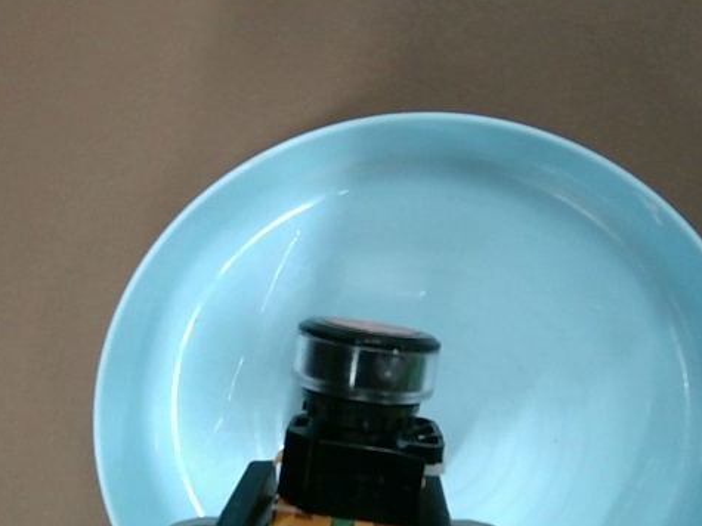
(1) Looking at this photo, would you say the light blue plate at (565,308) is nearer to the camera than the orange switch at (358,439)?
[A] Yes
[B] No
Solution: B
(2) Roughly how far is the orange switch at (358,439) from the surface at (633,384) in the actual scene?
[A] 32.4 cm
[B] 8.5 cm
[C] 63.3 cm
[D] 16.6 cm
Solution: B
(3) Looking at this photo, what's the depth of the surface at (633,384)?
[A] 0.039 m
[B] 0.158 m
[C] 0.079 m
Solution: B
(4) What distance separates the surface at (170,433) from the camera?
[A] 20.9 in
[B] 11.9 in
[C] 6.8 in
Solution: C
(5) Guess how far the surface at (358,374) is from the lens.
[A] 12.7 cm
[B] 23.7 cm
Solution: A
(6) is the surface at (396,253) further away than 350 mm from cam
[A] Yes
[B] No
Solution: B
